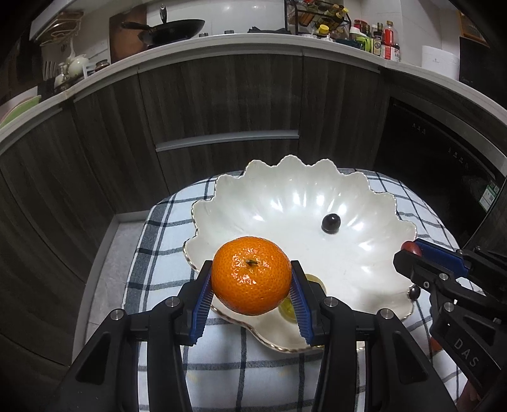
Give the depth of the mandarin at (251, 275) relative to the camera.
89mm
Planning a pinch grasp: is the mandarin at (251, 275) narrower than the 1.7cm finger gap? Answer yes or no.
no
